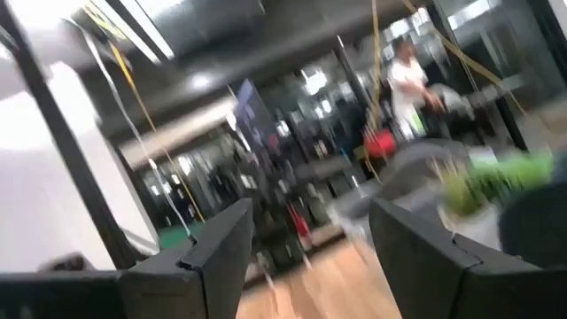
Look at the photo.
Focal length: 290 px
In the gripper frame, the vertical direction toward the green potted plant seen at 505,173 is down.
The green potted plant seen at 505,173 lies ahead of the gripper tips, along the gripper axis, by 20.1 cm.
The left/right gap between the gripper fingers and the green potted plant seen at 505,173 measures 23.4 cm to the right.
